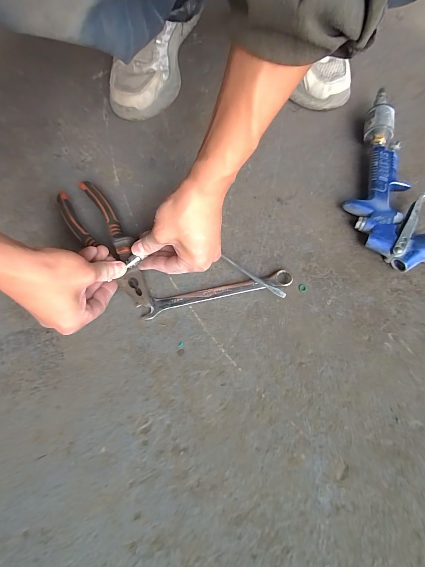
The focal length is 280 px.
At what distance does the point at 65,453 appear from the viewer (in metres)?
0.283

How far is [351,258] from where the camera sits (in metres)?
0.353

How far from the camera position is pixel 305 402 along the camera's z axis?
293 mm

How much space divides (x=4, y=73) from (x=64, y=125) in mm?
178

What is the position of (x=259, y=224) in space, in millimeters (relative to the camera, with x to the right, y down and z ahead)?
(62, -78, 373)

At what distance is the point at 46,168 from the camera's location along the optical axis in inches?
16.68

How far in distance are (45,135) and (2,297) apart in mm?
265

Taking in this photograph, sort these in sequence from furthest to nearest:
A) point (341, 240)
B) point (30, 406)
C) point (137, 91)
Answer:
1. point (137, 91)
2. point (341, 240)
3. point (30, 406)

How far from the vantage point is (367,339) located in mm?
316

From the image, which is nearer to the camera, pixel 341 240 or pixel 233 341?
pixel 233 341

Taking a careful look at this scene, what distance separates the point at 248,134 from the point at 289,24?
0.238 feet

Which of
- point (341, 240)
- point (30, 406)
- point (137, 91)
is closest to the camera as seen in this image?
point (30, 406)

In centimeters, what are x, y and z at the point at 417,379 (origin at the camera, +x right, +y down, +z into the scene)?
(21.5, 10.1, 29.8)

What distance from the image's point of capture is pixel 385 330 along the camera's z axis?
0.320 meters

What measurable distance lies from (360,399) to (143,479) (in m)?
0.230

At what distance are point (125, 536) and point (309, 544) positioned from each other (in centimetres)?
16.4

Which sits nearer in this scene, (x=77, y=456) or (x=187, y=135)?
(x=77, y=456)

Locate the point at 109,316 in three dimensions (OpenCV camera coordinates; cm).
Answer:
(-12.0, 3.8, 33.1)

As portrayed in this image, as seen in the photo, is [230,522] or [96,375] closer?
[230,522]

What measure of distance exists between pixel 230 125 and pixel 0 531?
0.414m

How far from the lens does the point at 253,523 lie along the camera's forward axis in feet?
0.847

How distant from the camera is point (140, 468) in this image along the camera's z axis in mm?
275

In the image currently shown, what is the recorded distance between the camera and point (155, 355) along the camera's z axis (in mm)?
315
